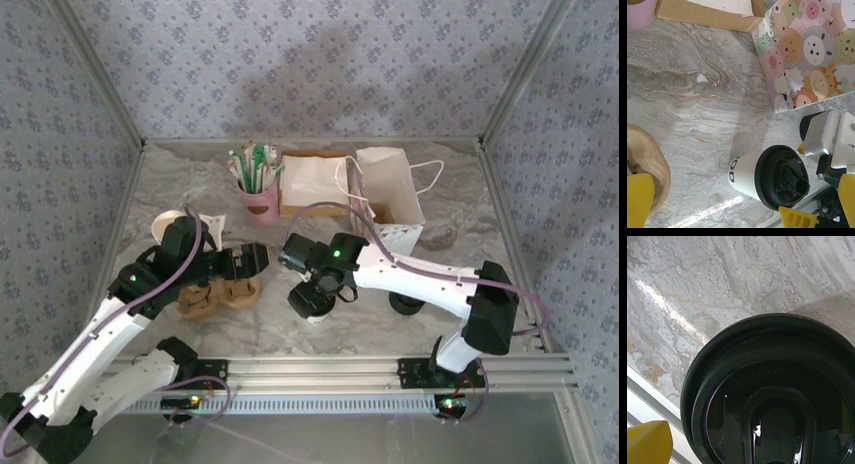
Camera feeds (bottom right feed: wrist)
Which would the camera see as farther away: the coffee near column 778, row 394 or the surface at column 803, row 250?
It's the surface at column 803, row 250.

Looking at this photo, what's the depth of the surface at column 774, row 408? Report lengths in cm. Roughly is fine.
Roughly 10 centimeters.

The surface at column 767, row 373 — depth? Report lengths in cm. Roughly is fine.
It's about 9 centimeters away.

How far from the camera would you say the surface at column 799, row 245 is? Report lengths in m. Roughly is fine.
It's about 0.19 meters away.

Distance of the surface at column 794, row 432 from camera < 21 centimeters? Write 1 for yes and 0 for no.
1

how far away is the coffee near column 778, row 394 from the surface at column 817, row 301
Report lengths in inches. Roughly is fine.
About 5 inches.

